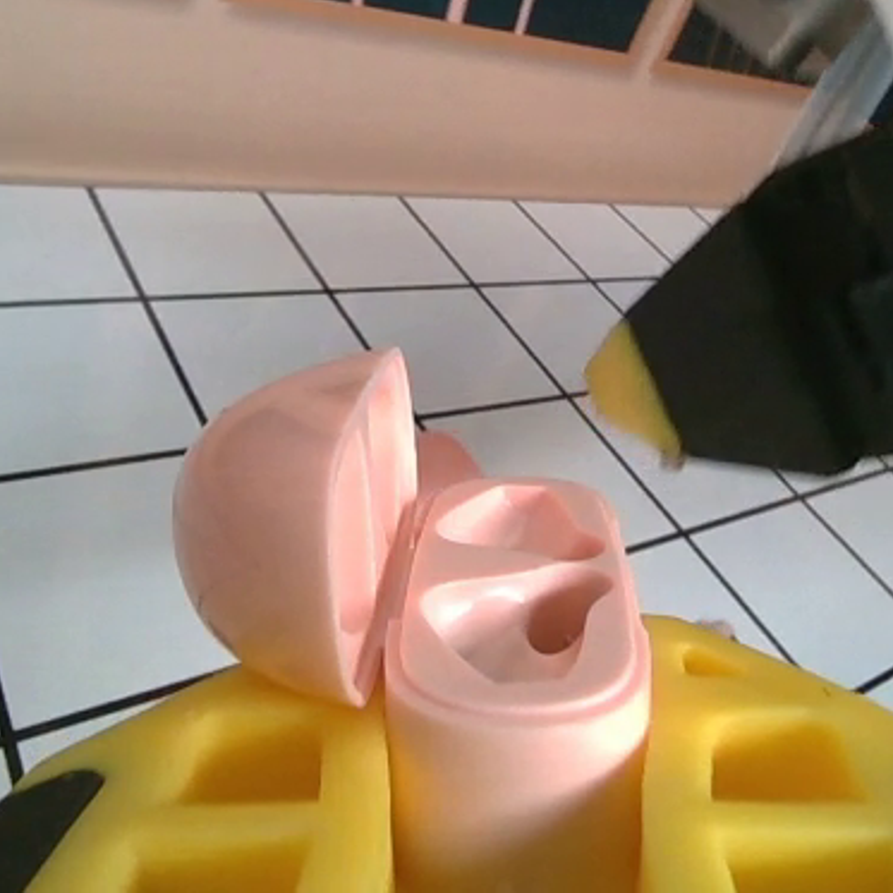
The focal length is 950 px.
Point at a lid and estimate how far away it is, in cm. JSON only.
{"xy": [300, 499], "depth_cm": 6.7}
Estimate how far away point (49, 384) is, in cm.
38.4
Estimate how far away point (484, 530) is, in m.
0.091
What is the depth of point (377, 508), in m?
0.080
